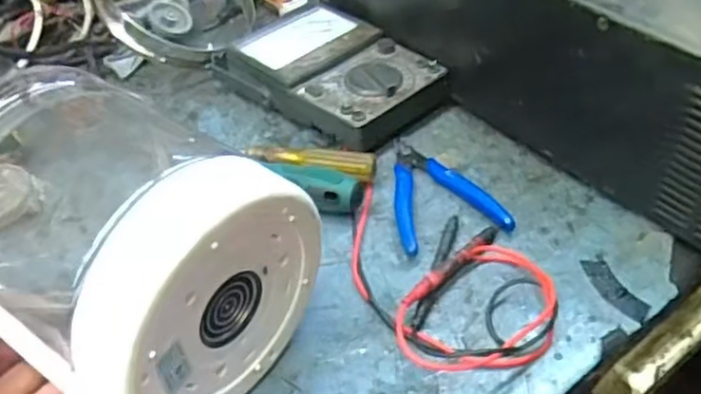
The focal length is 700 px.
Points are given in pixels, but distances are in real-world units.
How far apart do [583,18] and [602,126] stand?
0.080 meters

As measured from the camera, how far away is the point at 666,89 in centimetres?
42.4

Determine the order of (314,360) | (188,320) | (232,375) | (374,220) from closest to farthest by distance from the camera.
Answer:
(188,320) < (232,375) < (314,360) < (374,220)

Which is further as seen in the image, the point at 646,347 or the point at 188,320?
the point at 646,347

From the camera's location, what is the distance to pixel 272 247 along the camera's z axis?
377 mm

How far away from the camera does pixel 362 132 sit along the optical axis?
0.537 metres

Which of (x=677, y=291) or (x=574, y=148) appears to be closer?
(x=677, y=291)

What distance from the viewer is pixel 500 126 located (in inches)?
22.60

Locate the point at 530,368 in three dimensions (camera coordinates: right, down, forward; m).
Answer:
(0.109, 0.104, 0.423)

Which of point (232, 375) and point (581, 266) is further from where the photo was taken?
point (581, 266)

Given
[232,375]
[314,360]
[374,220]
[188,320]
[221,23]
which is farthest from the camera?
[221,23]

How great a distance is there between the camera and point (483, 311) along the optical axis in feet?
1.488

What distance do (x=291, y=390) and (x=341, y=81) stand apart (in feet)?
0.860

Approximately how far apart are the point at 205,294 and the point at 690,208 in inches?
12.53

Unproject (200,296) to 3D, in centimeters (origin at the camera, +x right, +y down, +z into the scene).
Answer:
(-7.3, 4.9, 34.3)

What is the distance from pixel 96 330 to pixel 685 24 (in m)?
0.374

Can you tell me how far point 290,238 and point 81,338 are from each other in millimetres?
117

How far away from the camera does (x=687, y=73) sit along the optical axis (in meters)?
0.408

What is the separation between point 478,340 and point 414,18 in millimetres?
282

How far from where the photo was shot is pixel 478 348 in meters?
0.437

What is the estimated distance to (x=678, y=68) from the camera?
0.411 metres

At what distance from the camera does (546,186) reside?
1.757 ft

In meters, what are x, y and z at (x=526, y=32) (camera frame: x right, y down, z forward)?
(0.126, -0.117, 0.499)
